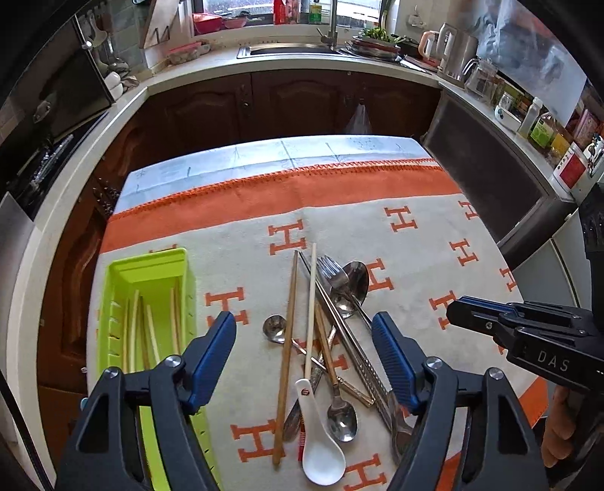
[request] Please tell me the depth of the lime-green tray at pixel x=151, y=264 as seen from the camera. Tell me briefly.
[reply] Estimated at 23.3 cm.
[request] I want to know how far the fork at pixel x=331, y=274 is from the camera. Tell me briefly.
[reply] About 25.5 cm from the camera.
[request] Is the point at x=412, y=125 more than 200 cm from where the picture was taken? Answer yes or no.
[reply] No
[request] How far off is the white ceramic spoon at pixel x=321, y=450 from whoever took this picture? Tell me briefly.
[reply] It's about 16.7 cm away.
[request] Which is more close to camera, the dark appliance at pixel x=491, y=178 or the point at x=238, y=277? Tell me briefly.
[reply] Should be the point at x=238, y=277.
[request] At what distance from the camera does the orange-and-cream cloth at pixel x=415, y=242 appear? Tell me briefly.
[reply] About 30.1 cm.
